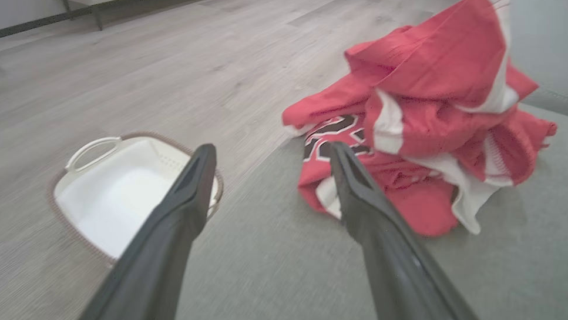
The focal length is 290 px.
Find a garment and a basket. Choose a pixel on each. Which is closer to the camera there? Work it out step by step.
Garment: at (423, 120), depth: about 19.7 cm
Basket: at (118, 190), depth: about 59.8 cm
Depths: 19.7 < 59.8
Closer: garment
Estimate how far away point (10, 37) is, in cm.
150.6
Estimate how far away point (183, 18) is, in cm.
180.5
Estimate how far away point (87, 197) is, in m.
0.556
